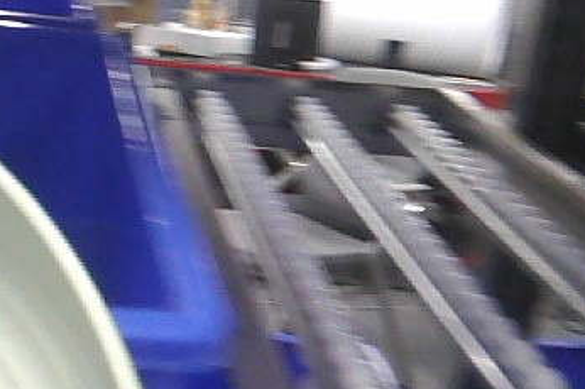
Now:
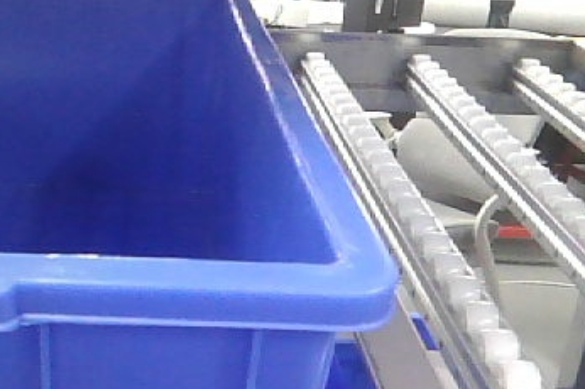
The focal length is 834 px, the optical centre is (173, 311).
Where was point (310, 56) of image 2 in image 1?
[201, 94]
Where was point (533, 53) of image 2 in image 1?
[407, 99]
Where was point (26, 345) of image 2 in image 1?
out of view
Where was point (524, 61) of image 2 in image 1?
[399, 107]
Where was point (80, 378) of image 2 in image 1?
out of view
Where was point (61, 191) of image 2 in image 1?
out of view
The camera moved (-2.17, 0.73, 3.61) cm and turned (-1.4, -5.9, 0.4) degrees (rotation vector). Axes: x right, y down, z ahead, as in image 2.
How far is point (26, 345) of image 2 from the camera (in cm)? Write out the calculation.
In image 1: out of view, so can't triangulate
Depth ≈ 26.7 cm
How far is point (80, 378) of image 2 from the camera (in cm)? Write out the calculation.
In image 1: out of view, so can't triangulate
Depth ≈ 27.7 cm
